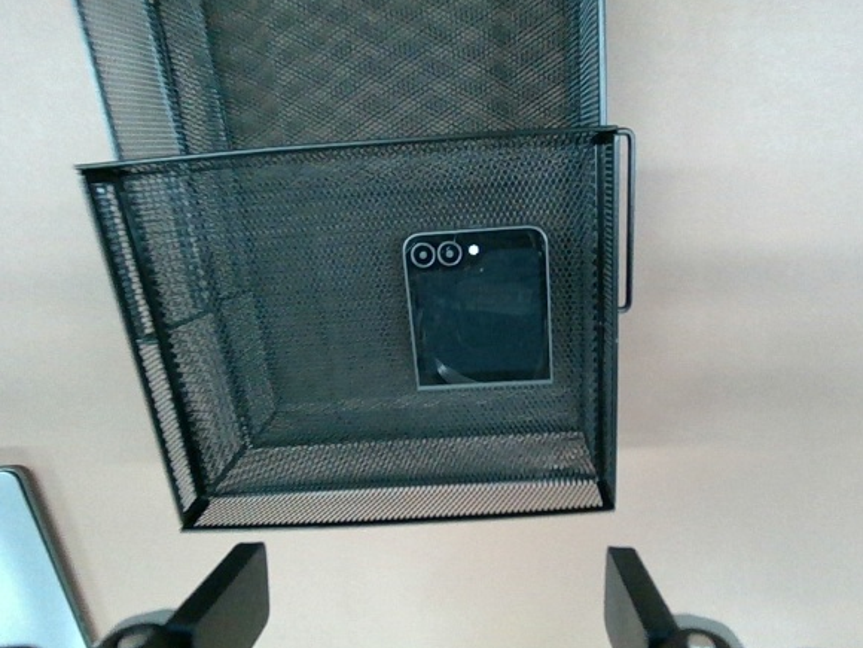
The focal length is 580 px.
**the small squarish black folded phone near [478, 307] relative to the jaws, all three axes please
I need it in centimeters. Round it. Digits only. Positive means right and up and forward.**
1, 7, 14

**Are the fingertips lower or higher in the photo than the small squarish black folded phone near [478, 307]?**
lower

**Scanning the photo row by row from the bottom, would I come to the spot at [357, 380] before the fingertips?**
no

